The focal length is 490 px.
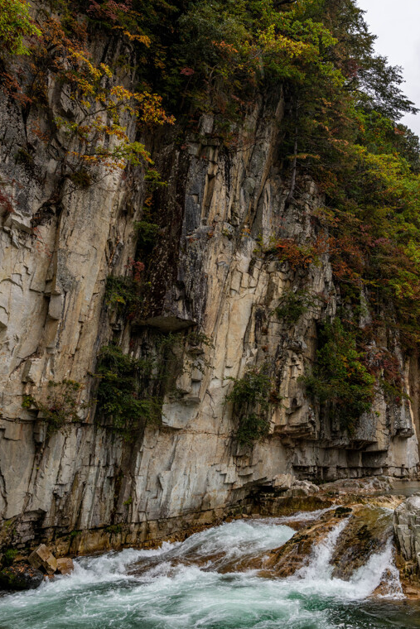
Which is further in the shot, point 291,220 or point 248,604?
point 291,220

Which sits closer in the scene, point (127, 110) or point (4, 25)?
point (4, 25)

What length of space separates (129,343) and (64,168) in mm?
4706

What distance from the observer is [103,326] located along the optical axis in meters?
12.5

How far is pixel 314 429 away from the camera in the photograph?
53.7 feet

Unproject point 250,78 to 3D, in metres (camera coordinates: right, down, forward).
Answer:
(1.35, -7.88, 15.85)

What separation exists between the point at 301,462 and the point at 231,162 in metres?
10.1

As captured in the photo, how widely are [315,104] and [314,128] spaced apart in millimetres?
887

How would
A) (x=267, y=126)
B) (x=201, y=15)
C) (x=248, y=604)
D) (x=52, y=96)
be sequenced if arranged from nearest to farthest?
(x=248, y=604), (x=52, y=96), (x=201, y=15), (x=267, y=126)

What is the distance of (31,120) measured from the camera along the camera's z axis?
11.4m

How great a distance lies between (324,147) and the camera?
61.6 feet

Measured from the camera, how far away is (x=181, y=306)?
1310 cm

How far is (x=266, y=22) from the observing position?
16.6m

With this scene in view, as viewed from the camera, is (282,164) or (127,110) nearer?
(127,110)

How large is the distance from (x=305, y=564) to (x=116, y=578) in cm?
389

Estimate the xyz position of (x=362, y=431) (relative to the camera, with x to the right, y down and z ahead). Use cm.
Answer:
(550, 419, 1783)

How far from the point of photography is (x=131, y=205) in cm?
1379

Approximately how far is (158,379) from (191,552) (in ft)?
13.5

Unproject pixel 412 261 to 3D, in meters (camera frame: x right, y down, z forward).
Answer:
(8.74, -2.31, 20.66)

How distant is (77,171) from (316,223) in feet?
30.9

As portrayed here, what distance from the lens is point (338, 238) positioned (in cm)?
1895

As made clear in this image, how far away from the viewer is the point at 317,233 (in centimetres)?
1781

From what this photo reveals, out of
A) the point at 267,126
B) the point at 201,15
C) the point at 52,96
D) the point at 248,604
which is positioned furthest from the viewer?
the point at 267,126
